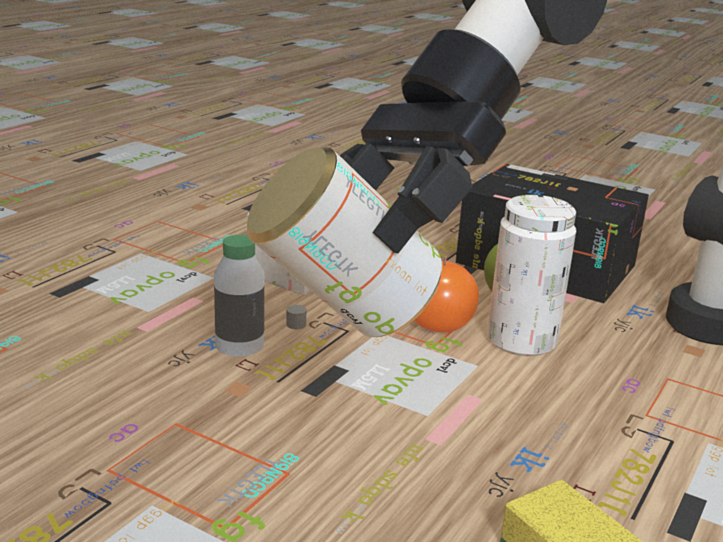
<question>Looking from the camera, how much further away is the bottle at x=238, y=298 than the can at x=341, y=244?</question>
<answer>The bottle at x=238, y=298 sits 309 millimetres further back.</answer>
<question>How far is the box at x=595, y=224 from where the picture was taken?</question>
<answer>About 975 millimetres.</answer>
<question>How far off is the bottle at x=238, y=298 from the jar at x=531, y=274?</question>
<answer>Roughly 276 millimetres.</answer>
